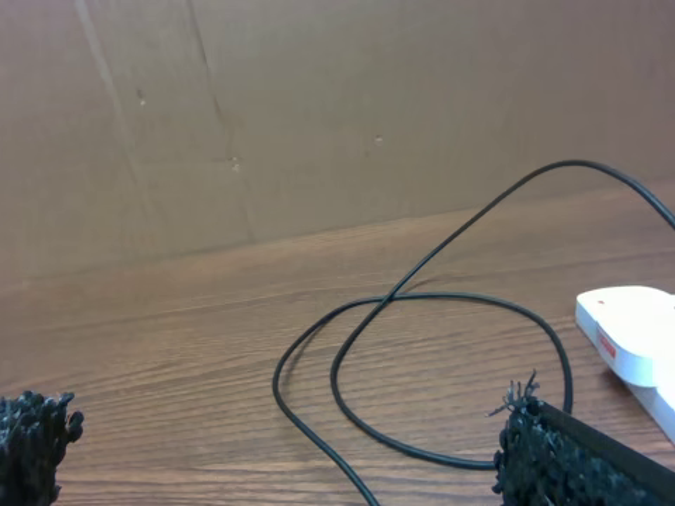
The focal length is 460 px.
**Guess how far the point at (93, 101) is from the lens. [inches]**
22.7

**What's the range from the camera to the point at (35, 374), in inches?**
17.8

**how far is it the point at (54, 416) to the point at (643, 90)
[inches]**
25.6

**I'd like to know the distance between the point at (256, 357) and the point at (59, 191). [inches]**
17.3

